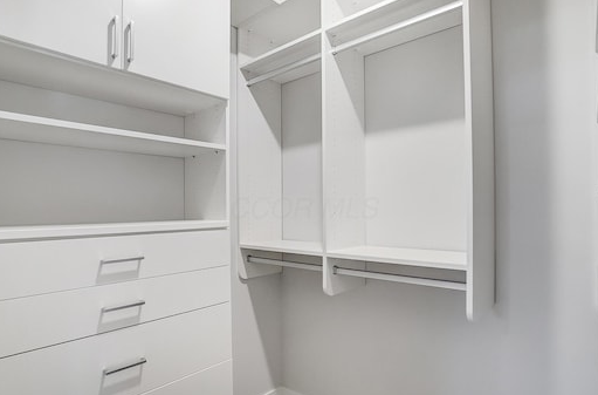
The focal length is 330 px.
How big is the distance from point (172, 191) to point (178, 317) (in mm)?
676

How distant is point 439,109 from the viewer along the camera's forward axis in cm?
163

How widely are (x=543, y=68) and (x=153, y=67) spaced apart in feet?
5.17

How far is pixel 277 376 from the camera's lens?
2300 millimetres

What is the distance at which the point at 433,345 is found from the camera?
1.64 metres

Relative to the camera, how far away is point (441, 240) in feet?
5.29

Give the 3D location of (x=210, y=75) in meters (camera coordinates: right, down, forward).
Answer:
(-0.40, -0.55, 1.52)

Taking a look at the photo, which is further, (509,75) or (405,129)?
(405,129)

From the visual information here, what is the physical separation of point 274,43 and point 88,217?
1.63 meters

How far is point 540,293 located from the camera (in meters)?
1.34

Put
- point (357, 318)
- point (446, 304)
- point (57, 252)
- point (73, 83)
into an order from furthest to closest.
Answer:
1. point (357, 318)
2. point (446, 304)
3. point (73, 83)
4. point (57, 252)

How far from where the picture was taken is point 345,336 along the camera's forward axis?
6.53 feet

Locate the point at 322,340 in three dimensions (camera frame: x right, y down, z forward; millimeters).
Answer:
(153, 926, 2104)

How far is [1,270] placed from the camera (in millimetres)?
985

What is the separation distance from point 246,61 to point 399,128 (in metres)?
1.06

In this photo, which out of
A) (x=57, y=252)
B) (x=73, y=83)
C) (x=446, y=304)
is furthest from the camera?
(x=446, y=304)

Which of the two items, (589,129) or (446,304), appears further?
(446,304)

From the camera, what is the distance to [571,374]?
127 cm

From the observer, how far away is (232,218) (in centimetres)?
207

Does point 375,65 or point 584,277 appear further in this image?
point 375,65

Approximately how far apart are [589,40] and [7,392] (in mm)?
2318

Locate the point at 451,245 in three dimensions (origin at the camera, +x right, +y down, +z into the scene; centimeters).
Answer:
(74, 23, 158)

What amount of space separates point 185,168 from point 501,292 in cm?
166
